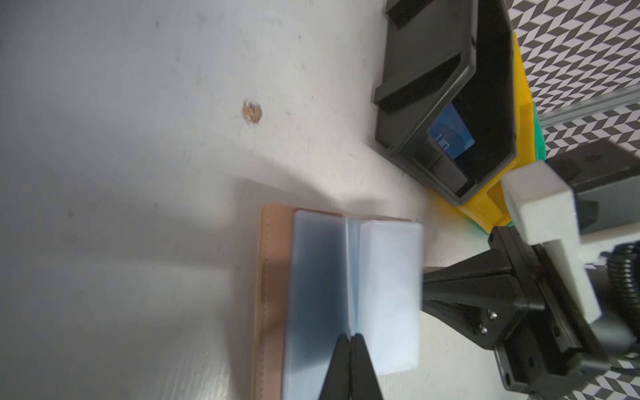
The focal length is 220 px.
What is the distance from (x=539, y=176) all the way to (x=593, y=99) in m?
0.856

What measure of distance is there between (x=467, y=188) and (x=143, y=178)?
0.242m

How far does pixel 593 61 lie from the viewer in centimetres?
51.5

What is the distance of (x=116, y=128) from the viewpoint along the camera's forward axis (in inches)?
3.32

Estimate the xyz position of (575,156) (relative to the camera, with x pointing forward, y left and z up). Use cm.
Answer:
(10.9, -11.6, 2.7)

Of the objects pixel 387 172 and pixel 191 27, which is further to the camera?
pixel 387 172

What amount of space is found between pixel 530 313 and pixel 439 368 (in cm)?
13.6

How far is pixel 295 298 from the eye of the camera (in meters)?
0.112

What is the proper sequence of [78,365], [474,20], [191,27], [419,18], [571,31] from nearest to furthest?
[78,365]
[191,27]
[474,20]
[419,18]
[571,31]

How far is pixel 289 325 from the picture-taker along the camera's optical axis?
0.110 m

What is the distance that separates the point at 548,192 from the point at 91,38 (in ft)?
0.635

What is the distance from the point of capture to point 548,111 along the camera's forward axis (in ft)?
2.218

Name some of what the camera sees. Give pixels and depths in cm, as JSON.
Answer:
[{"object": "blue card", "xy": [451, 133], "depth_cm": 19.7}]

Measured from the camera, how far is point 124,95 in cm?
8.7

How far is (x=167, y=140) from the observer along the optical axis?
95 mm

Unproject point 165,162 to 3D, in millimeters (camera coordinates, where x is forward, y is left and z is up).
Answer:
(94, 72, 20)

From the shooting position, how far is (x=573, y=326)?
0.132m

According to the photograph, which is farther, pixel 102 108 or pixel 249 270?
pixel 249 270
